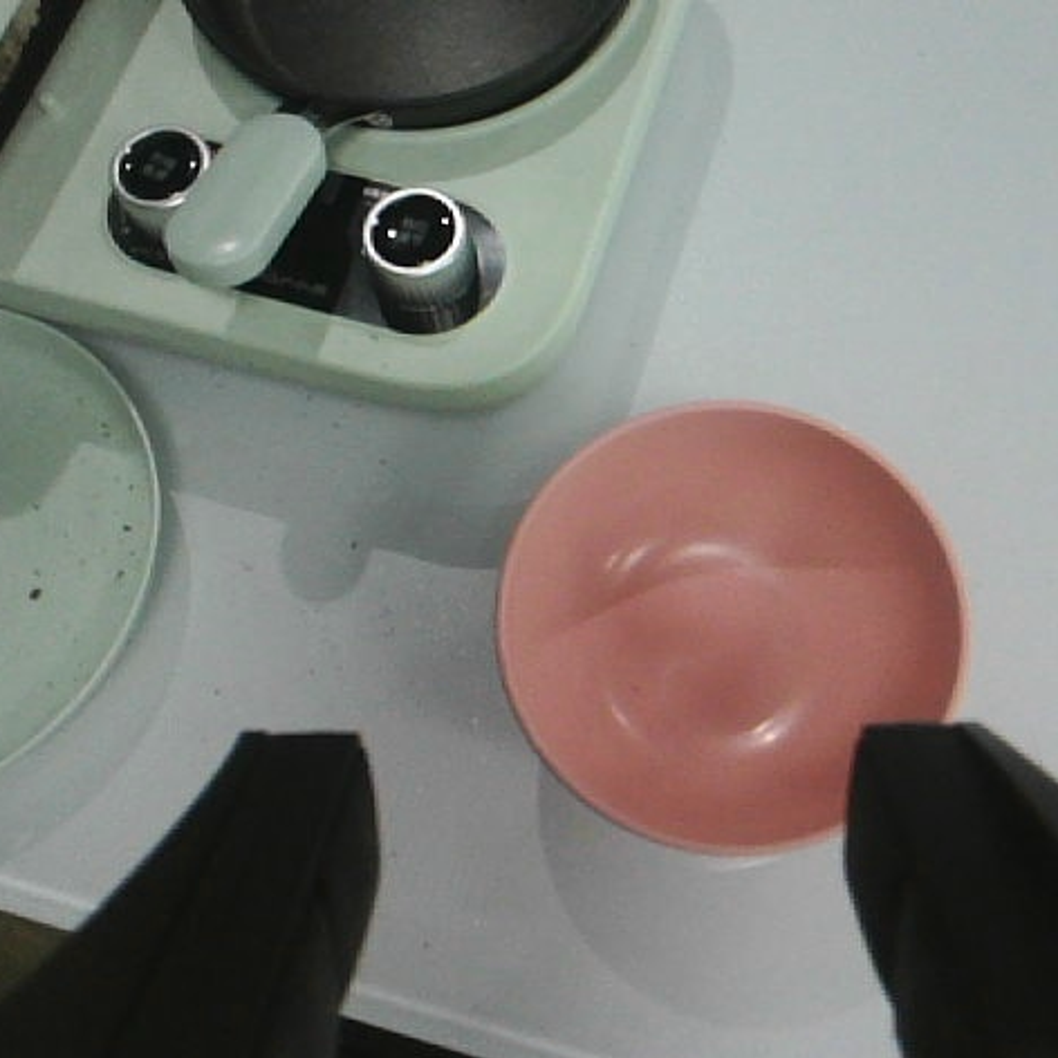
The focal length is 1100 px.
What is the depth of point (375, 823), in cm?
11.4
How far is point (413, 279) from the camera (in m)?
0.337
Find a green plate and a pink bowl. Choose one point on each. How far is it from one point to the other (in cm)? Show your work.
Green plate: at (19, 498), depth ≈ 39.5 cm
Pink bowl: at (731, 592), depth ≈ 37.2 cm
Gap across the image ≈ 25.2 cm
Depth gap = 39.5 - 37.2 = 2.3 cm
Straight-line distance = √(gap across the image² + depth gap²) = √(25.2² + 2.3²) = 25.3 cm
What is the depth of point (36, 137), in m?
0.379
